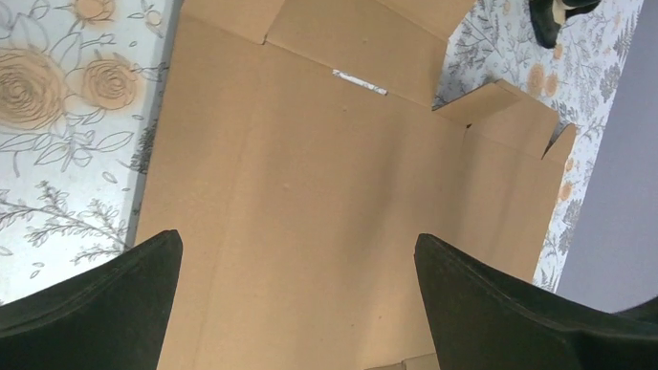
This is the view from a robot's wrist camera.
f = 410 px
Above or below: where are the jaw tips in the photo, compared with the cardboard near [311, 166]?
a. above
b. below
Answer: b. below
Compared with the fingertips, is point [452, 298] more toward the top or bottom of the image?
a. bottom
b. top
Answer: a. bottom
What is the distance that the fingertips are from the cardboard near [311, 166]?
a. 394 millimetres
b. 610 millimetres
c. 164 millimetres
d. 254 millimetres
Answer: c. 164 millimetres
